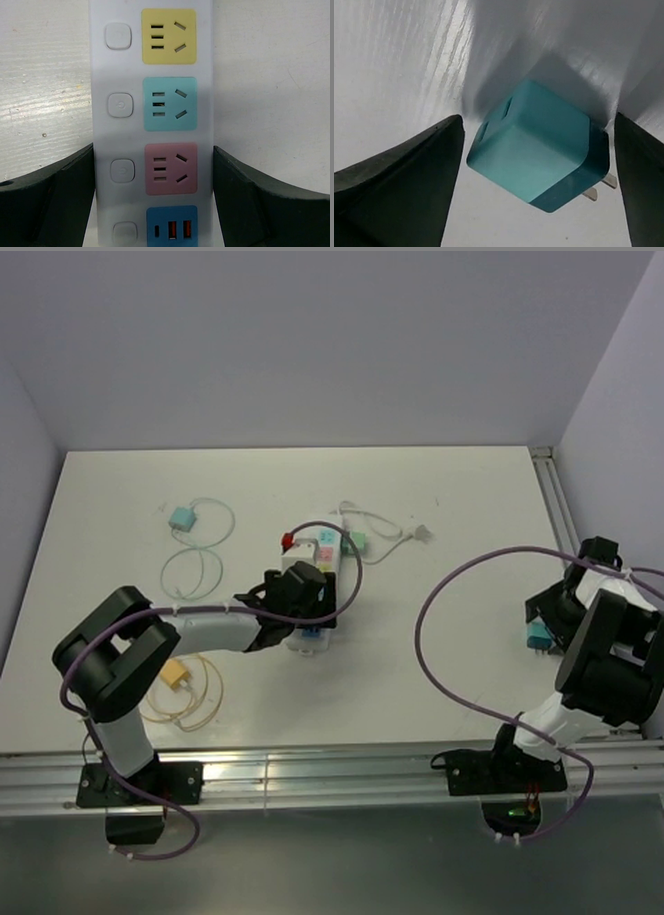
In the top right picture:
is the teal plug at 538,158 over 8 centimetres wide
Answer yes or no.
Answer: no
What is the depth value of the teal plug at 538,158? No need to be exact. Don't use digits.
Answer: thirteen centimetres
